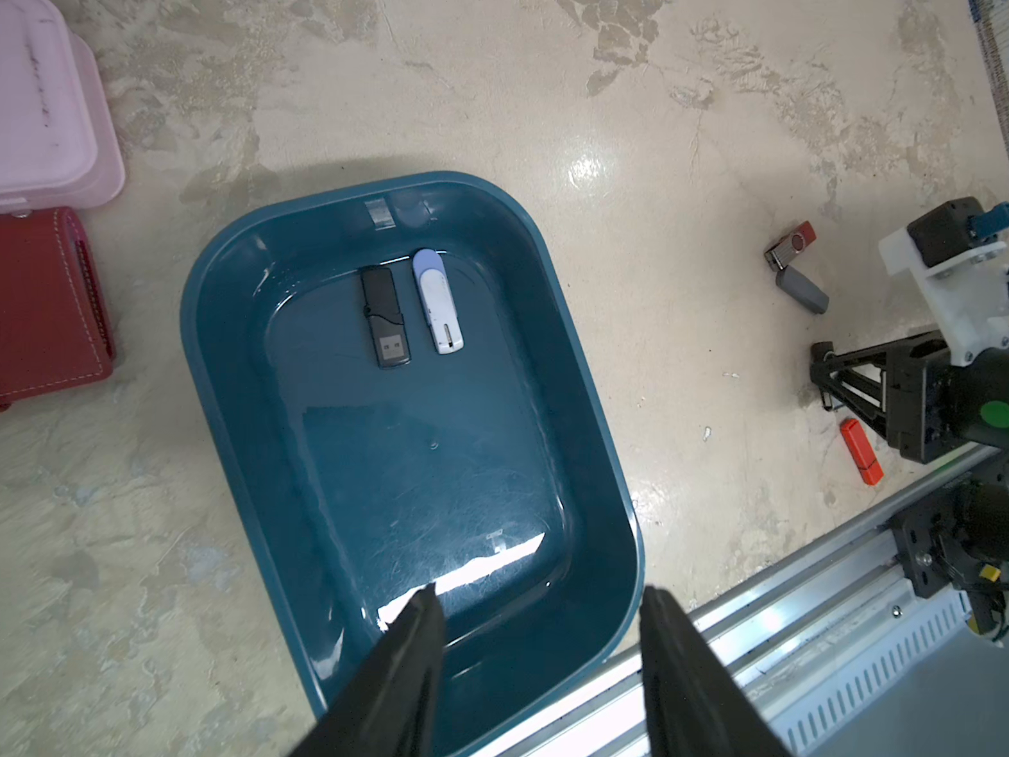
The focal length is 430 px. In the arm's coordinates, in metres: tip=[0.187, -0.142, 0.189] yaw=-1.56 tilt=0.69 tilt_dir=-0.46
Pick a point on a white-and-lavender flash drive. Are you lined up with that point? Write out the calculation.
White-and-lavender flash drive: at (439, 303)
Going straight down, the gripper lands at: (445, 498)
Error right in the image ~ -0.008 m
Error up in the image ~ 0.107 m
Image right, in the arm's axes = (cos(yaw), sin(yaw)) = (cos(-1.56), sin(-1.56)) = (0.011, -1.000)
Image up, in the arm's axes = (-sin(yaw), cos(yaw)) = (1.000, 0.011)
Move = error right * image right + error up * image up = -0.008 * (0.011, -1.000) + 0.107 * (1.000, 0.011) = (0.107, 0.009) m
New position = tip + move = (0.187, -0.142) + (0.107, 0.009) = (0.294, -0.133) m
Length of the move = sqrt(0.107**2 + 0.009**2) = 0.107 m
Lined up (within 0.02 m)? 0.107 >= 0.02, so no
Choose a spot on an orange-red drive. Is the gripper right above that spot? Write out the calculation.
Orange-red drive: at (861, 451)
Going straight down, the gripper lands at: (445, 498)
Error right in the image ~ 0.355 m
Error up in the image ~ 0.017 m
Image right, in the arm's axes = (cos(yaw), sin(yaw)) = (cos(-1.56), sin(-1.56)) = (0.011, -1.000)
Image up, in the arm's axes = (-sin(yaw), cos(yaw)) = (1.000, 0.011)
Move = error right * image right + error up * image up = 0.355 * (0.011, -1.000) + 0.017 * (1.000, 0.011) = (0.021, -0.355) m
New position = tip + move = (0.187, -0.142) + (0.021, -0.355) = (0.208, -0.497) m
Length of the move = sqrt(0.021**2 + (-0.355)**2) = 0.356 m
Lined up (within 0.02 m)? 0.356 >= 0.02, so no
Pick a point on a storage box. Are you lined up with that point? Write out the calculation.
Storage box: at (415, 471)
Going straight down, the gripper lands at: (445, 498)
Error right in the image ~ -0.017 m
Error up in the image ~ 0.015 m
Image right, in the arm's axes = (cos(yaw), sin(yaw)) = (cos(-1.56), sin(-1.56)) = (0.011, -1.000)
Image up, in the arm's axes = (-sin(yaw), cos(yaw)) = (1.000, 0.011)
Move = error right * image right + error up * image up = -0.017 * (0.011, -1.000) + 0.015 * (1.000, 0.011) = (0.015, 0.017) m
New position = tip + move = (0.187, -0.142) + (0.015, 0.017) = (0.202, -0.125) m
Length of the move = sqrt(0.015**2 + 0.017**2) = 0.023 m
Lined up (within 0.02 m)? 0.023 >= 0.02, so no
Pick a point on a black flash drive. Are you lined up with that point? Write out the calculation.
Black flash drive: at (387, 315)
Going straight down, the gripper lands at: (445, 498)
Error right in the image ~ -0.036 m
Error up in the image ~ 0.098 m
Image right, in the arm's axes = (cos(yaw), sin(yaw)) = (cos(-1.56), sin(-1.56)) = (0.011, -1.000)
Image up, in the arm's axes = (-sin(yaw), cos(yaw)) = (1.000, 0.011)
Move = error right * image right + error up * image up = -0.036 * (0.011, -1.000) + 0.098 * (1.000, 0.011) = (0.098, 0.037) m
New position = tip + move = (0.187, -0.142) + (0.098, 0.037) = (0.285, -0.105) m
Length of the move = sqrt(0.098**2 + 0.037**2) = 0.105 m
Lined up (within 0.02 m)? 0.105 >= 0.02, so no
